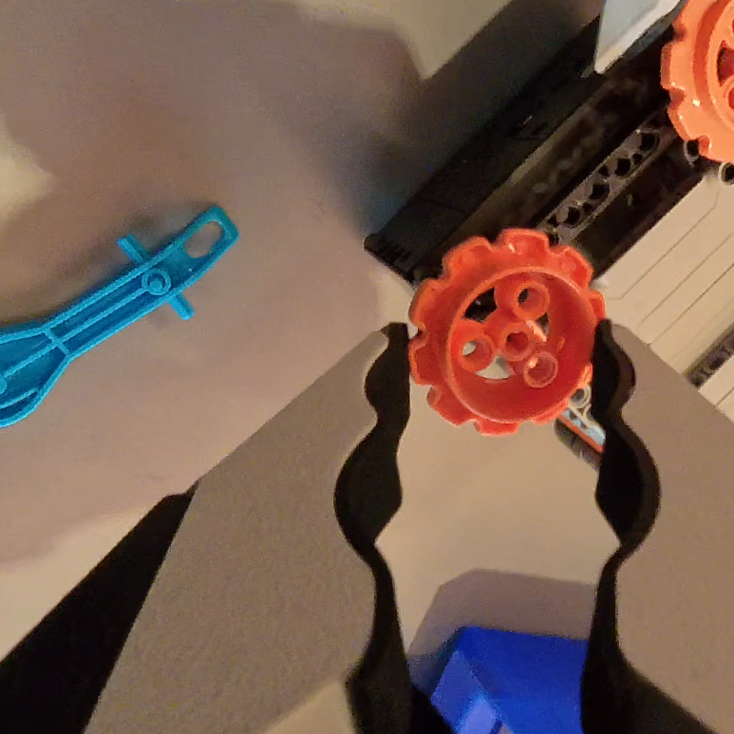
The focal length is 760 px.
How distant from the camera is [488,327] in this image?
141 millimetres

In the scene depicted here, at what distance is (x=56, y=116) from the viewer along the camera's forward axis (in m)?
0.222

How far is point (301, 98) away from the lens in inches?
9.13

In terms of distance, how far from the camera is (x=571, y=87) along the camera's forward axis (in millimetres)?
193

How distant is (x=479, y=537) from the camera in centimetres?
30.9

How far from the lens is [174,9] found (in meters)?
0.218

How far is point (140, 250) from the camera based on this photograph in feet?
0.742

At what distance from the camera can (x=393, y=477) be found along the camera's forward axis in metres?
0.111

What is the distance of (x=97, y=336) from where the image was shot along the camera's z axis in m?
0.234
